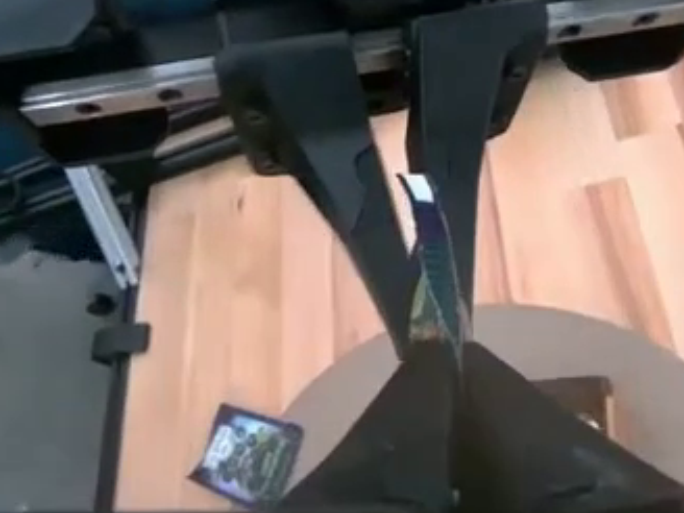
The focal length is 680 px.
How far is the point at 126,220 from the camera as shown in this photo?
66.5cm

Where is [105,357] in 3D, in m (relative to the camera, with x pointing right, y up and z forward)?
(-0.206, -0.088, 0.604)

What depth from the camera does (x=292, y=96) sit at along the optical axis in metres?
0.145

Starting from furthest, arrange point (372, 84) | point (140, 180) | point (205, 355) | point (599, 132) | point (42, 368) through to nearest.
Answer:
point (42, 368) > point (140, 180) > point (205, 355) > point (599, 132) > point (372, 84)

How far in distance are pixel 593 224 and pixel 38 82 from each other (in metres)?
0.386

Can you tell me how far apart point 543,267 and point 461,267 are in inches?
13.28

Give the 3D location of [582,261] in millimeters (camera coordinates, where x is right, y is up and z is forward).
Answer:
(164, -4, 450)

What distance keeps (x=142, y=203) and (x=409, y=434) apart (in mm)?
642

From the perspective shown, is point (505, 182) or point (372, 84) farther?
point (505, 182)

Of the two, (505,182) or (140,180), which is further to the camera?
(140,180)

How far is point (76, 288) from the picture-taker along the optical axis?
1912 mm

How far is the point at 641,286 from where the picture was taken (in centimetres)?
42.5

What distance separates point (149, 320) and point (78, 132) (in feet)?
1.462

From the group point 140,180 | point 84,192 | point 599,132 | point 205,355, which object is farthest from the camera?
point 140,180

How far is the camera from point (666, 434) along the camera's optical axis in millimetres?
381

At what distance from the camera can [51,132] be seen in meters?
0.176

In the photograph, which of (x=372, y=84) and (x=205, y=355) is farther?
(x=205, y=355)

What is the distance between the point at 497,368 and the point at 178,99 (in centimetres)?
11.1

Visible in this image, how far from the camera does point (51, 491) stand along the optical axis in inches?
64.50

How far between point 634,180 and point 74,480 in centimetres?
153.8

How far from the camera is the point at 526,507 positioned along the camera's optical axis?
64 mm

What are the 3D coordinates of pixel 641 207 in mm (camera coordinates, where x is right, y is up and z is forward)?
(204, 33, 447)

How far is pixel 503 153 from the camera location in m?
0.515
